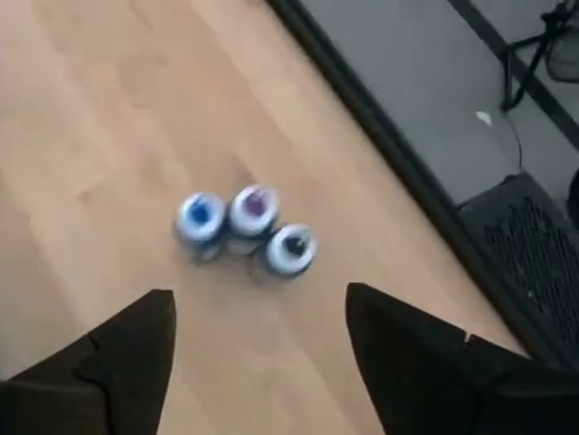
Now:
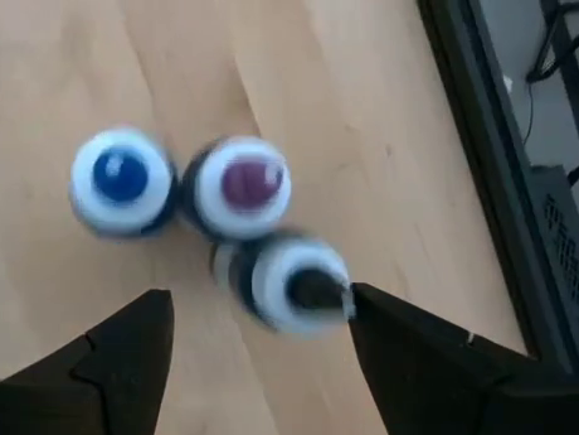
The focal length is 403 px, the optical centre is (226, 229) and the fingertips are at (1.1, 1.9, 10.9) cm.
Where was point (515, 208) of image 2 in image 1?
[439, 208]
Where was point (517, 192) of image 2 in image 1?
[437, 199]
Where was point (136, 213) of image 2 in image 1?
[209, 230]
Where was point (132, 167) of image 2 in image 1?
[204, 207]
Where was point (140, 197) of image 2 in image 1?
[209, 221]
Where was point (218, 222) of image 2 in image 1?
[245, 226]
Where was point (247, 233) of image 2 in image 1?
[260, 228]
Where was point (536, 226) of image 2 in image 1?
[458, 217]
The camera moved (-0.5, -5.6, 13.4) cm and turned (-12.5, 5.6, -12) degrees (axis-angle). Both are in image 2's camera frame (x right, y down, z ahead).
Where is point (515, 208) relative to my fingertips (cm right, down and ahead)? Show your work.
In image 1: (439, 208)
Lens distortion: small
Without the rotation = (439, 208) rotated by (12.5, -5.6, 12) degrees = (404, 162)
Parallax in x = 404 − 515 = -111 px
Pixels from centre = 404 − 226 = 178 px
Depth = (focal length × move right − pixels from centre × move ahead) / parallax = (403 × (-0.5) − 178 × 13.4) / (-111) = (-201.5 − 2385.2) / (-111) = -2586.7 / (-111) = 23.3 cm
Right of the camera ≈ 17.0 cm
Down from the camera ≈ -1.2 cm
Offset = (right, down, depth) − fingertips = (17.0, -1.2, 23.3) − (1.1, 1.9, 10.9) = (15.9, -3.1, 12.4) cm
Is that point where the fingertips would close? no
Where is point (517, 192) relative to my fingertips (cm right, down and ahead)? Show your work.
In image 1: (437, 199)
Lens distortion: small
Without the rotation = (437, 199) rotated by (12.5, -5.6, 12) degrees = (405, 152)
Parallax in x = 405 − 517 = -112 px
Pixels from centre = 405 − 226 = 179 px
Depth = (focal length × move right − pixels from centre × move ahead) / parallax = (403 × (-0.5) − 179 × 13.4) / (-112) = (-201.5 − 2398.6) / (-112) = -2600.1 / (-112) = 23.2 cm
Right of the camera ≈ 17.0 cm
Down from the camera ≈ -2.1 cm
Offset = (right, down, depth) − fingertips = (17.0, -2.1, 23.2) − (1.1, 1.9, 10.9) = (15.9, -4.0, 12.3) cm
Is that point where the fingertips would close? no
